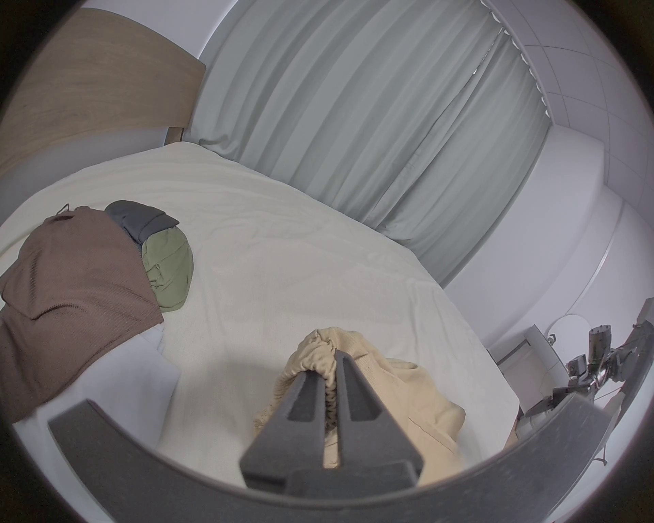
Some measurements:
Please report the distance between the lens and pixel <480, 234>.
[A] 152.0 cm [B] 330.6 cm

A

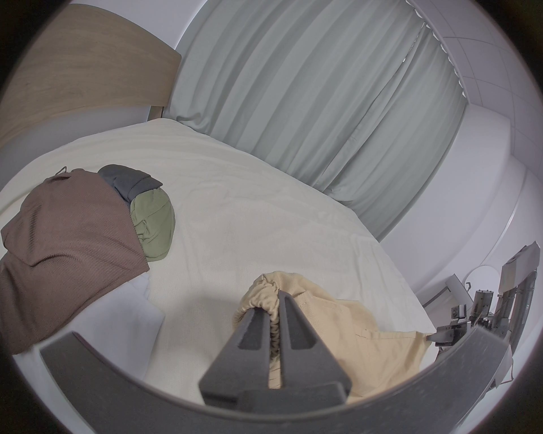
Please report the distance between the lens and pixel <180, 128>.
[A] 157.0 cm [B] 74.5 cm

B

